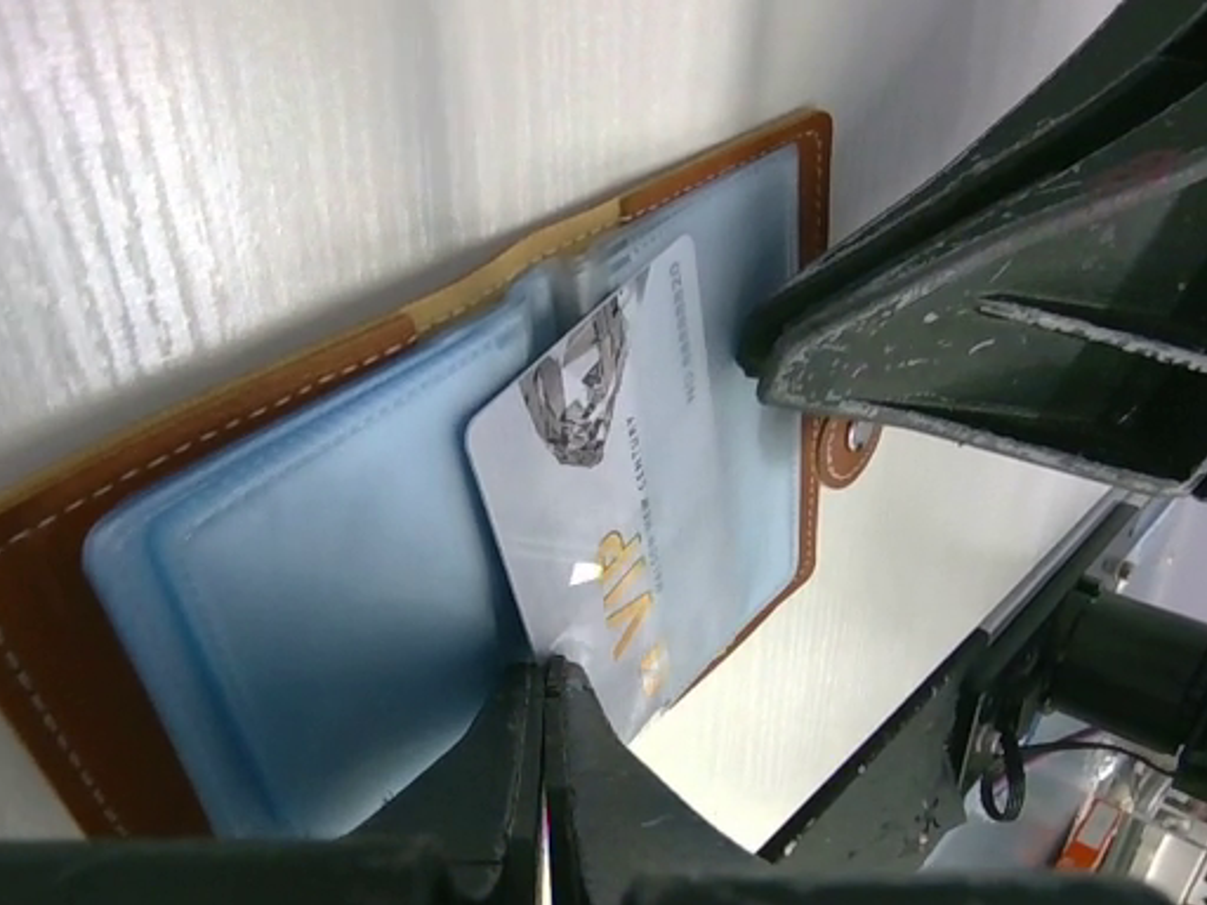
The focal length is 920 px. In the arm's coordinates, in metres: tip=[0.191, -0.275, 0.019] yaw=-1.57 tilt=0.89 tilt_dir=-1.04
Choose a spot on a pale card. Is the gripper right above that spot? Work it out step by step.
Pale card: at (599, 505)
Where the gripper would land: (506, 664)
Error right in the picture ~ 0.011 m
Error up in the picture ~ 0.028 m
Picture right, in the arm's axes = (cos(yaw), sin(yaw)) = (cos(-1.57), sin(-1.57)) = (0.001, -1.000)
Picture up, in the arm's axes = (-sin(yaw), cos(yaw)) = (1.000, 0.001)
Move = error right * picture right + error up * picture up = 0.011 * (0.001, -1.000) + 0.028 * (1.000, 0.001) = (0.028, -0.011) m
Goal = tip + move = (0.191, -0.275) + (0.028, -0.011) = (0.219, -0.286) m
Distance to move = sqrt(0.028**2 + (-0.011)**2) = 0.030 m
Lined up (within 0.02 m)? 0.030 >= 0.02, so no
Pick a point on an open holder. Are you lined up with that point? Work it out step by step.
Open holder: at (22, 625)
Where the gripper would land: (506, 664)
Error right in the picture ~ -0.070 m
Error up in the picture ~ 0.039 m
Picture right, in the arm's axes = (cos(yaw), sin(yaw)) = (cos(-1.57), sin(-1.57)) = (0.001, -1.000)
Picture up, in the arm's axes = (-sin(yaw), cos(yaw)) = (1.000, 0.001)
Move = error right * picture right + error up * picture up = -0.070 * (0.001, -1.000) + 0.039 * (1.000, 0.001) = (0.039, 0.070) m
Goal = tip + move = (0.191, -0.275) + (0.039, 0.070) = (0.230, -0.205) m
Distance to move = sqrt(0.039**2 + 0.070**2) = 0.080 m
Lined up (within 0.02 m)? 0.080 >= 0.02, so no
